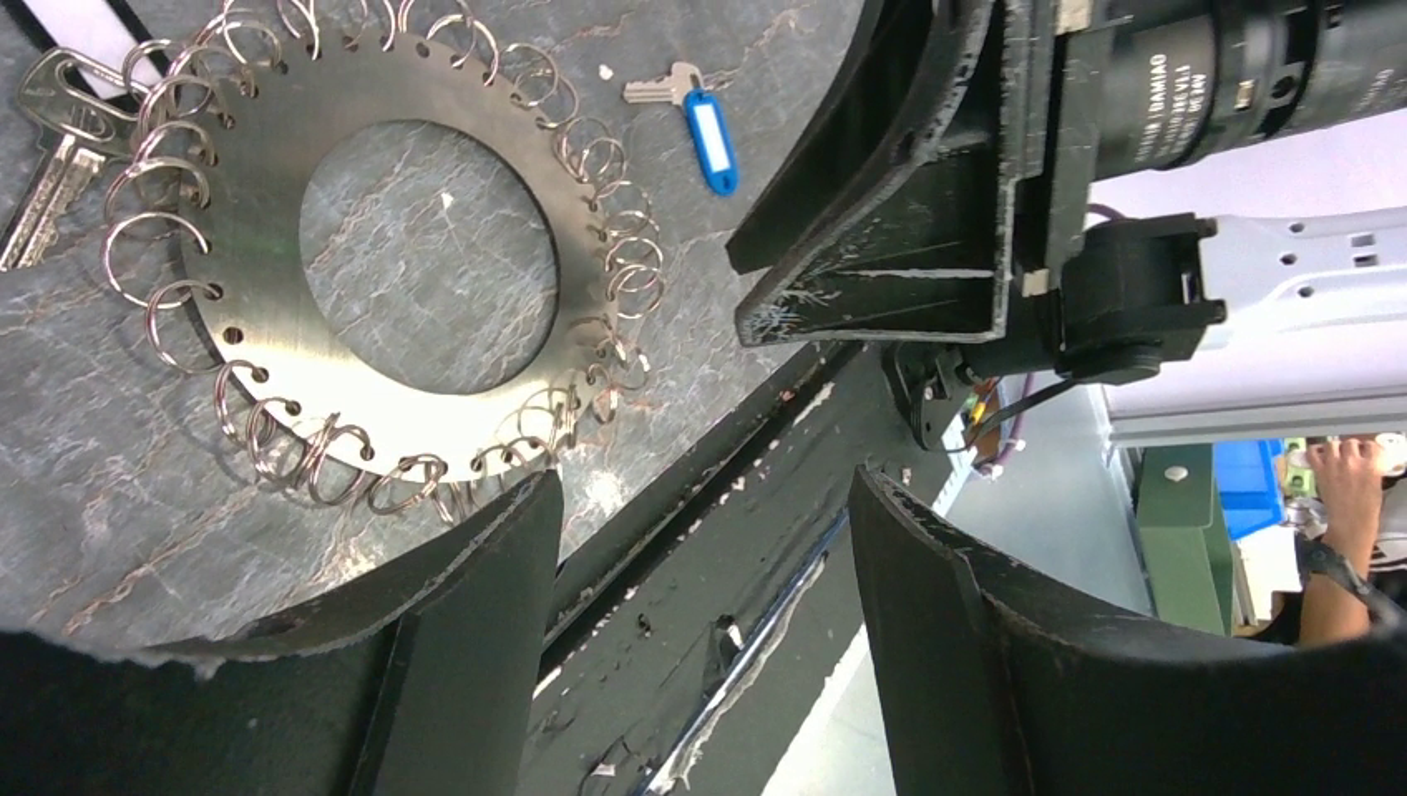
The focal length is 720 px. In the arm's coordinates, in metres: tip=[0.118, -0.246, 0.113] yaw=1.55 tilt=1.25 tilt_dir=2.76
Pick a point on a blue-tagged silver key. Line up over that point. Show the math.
Blue-tagged silver key: at (676, 90)
Going straight down, the gripper lands at: (457, 510)
Error right in the picture ≈ 0.085 m
Error up in the picture ≈ 0.187 m
Picture right, in the arm's axes = (cos(yaw), sin(yaw)) = (cos(1.55), sin(1.55)) = (0.021, 1.000)
Picture up, in the arm's axes = (-sin(yaw), cos(yaw)) = (-1.000, 0.021)
Move = error right * picture right + error up * picture up = 0.085 * (0.021, 1.000) + 0.187 * (-1.000, 0.021) = (-0.185, 0.089) m
New position = tip + move = (0.118, -0.246) + (-0.185, 0.089) = (-0.067, -0.157) m
Length of the move = sqrt((-0.185)^2 + 0.089^2) = 0.205 m
Lined up to begin with (within 0.02 m)? 0.205 >= 0.02, so no
